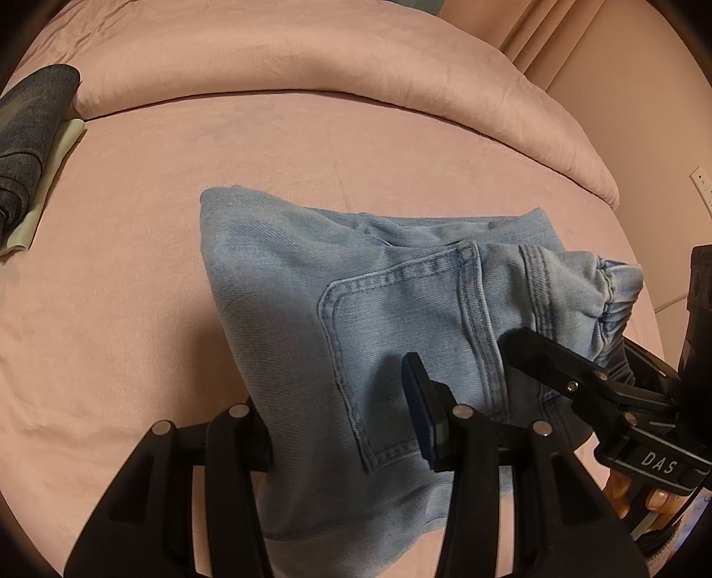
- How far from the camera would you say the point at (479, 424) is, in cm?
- roughly 7.1 cm
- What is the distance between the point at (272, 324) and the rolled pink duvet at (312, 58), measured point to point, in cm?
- roughly 26.1 cm
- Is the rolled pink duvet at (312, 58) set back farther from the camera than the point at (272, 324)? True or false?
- true
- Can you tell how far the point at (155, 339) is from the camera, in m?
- roughly 0.115 m
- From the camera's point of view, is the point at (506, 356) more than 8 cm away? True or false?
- true
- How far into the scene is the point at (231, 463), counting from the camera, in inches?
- roughly 2.2 in
